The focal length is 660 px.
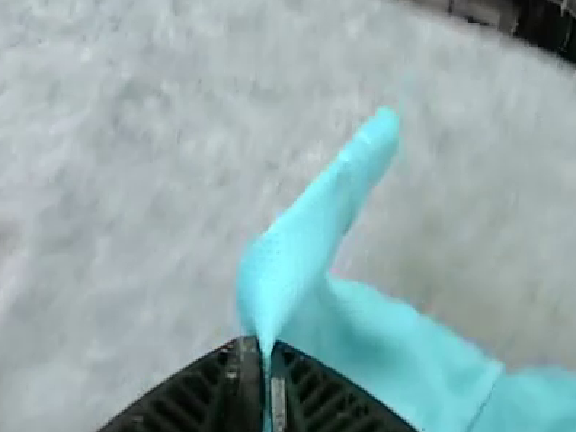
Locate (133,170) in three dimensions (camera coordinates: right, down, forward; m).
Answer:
(-0.070, -0.020, 0.299)

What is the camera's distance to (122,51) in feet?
1.05

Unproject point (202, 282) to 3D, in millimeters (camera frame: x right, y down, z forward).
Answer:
(-37, 29, 284)

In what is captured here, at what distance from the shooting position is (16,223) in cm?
28.2

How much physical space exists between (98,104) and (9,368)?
12.5cm

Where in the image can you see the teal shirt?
[320, 221]

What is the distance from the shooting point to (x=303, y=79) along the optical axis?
332 millimetres

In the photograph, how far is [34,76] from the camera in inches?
12.18

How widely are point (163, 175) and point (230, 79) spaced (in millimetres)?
61

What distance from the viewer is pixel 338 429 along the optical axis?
101 mm

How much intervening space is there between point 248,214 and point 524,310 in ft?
0.44

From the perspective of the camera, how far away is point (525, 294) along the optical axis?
30.6cm

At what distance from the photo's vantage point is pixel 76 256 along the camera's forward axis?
0.28 metres

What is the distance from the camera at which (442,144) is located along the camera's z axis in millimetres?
330

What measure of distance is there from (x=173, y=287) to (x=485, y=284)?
0.14 m
